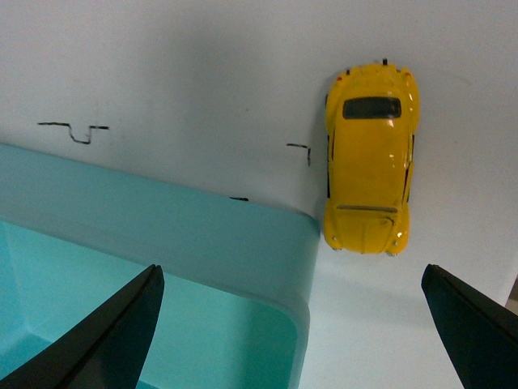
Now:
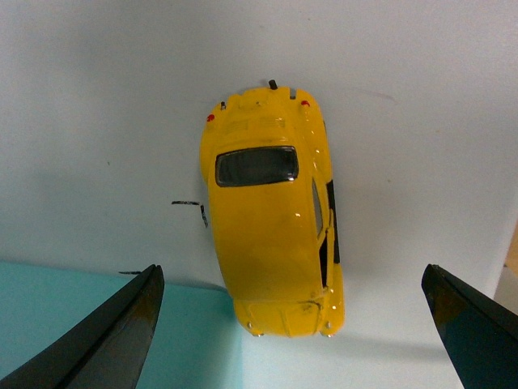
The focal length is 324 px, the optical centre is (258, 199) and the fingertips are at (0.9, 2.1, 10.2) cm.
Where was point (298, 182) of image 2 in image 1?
[399, 120]
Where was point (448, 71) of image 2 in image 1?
[512, 66]
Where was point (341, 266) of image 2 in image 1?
[408, 207]
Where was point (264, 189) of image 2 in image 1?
[375, 122]
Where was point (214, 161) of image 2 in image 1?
[342, 104]
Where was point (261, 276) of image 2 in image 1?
[363, 183]
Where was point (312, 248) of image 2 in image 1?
[402, 166]
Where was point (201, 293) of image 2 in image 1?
[295, 214]
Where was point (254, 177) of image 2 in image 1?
[370, 114]
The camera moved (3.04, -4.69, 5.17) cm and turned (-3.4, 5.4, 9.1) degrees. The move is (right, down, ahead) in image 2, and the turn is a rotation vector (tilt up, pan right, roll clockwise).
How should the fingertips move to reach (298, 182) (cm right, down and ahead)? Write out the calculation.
Same point in image 1: (399, 120)
Lens distortion: small
With the camera's turn undone = (399, 120) rotated by (3.4, -5.4, -9.1) degrees = (351, 84)
Parallax in y = 84 - 182 = -98 px
Pixels from centre = 84 - 199 = -115 px
Depth = (focal length × move down - pixels from centre × move ahead) / parallax = (324 × (-4.69) - (-115) × 5.17) / (-98) = (-1519.56 - (-594.55)) / (-98) = -925.01 / (-98) = 9.4 cm
Right of the camera = (x - centre x) × depth / focal length = (298 - 258) × 9.4 / 324 = 1.2 cm
Down from the camera = (y - centre y) × depth / focal length = (182 - 199) × 9.4 / 324 = -0.5 cm
From the fingertips = (right, down, depth) - fingertips = (1.2, -0.5, 9.4) - (0.9, 2.1, 10.2) = (0.3, -2.6, -0.8) cm
Between the fingers? no
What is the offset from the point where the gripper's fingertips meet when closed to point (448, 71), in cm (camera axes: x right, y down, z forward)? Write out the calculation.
Same point in image 1: (512, 66)
Lens distortion: small
With the camera's turn undone = (512, 66) rotated by (3.4, -5.4, -9.1) degrees = (448, 17)
Parallax in y = 17 - 71 = -54 px
Pixels from centre = 17 - 199 = -182 px
Depth = (focal length × move down - pixels from centre × move ahead) / parallax = (324 × (-4.69) - (-182) × 5.17) / (-54) = (-1519.56 - (-940.94)) / (-54) = -578.62 / (-54) = 10.7 cm
Right of the camera = (x - centre x) × depth / focal length = (448 - 258) × 10.7 / 324 = 6.3 cm
Down from the camera = (y - centre y) × depth / focal length = (71 - 199) × 10.7 / 324 = -4.2 cm
From the fingertips = (right, down, depth) - fingertips = (6.3, -4.2, 10.7) - (0.9, 2.1, 10.2) = (5.4, -6.3, 0.5) cm
Between the fingers? no
